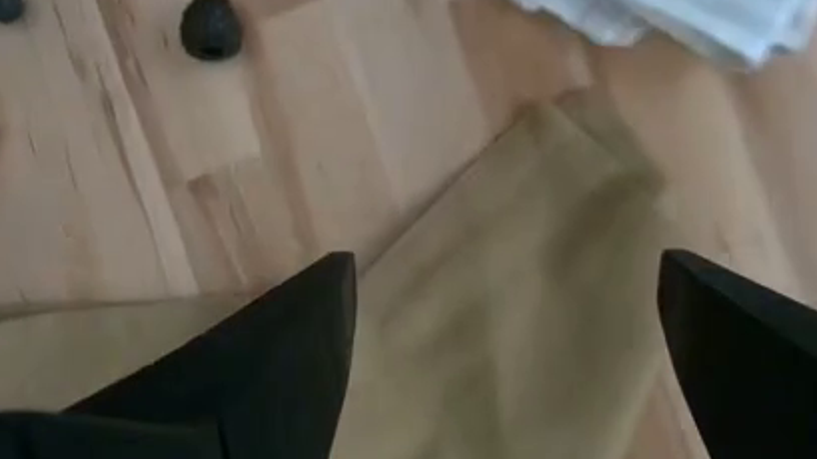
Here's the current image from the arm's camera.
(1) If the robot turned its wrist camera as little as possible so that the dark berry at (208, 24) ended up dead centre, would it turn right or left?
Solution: left
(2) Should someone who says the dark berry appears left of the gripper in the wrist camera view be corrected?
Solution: no
